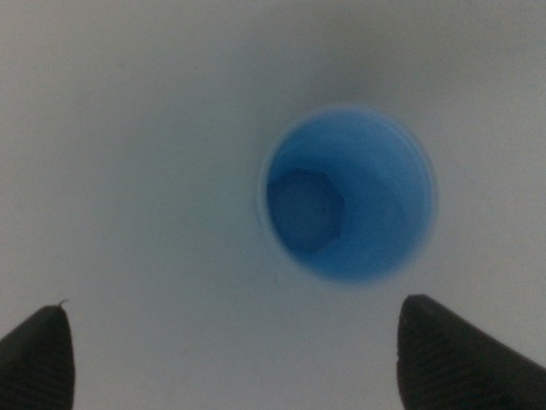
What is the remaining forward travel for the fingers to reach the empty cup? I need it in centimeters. 15.4 centimetres
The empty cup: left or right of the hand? right
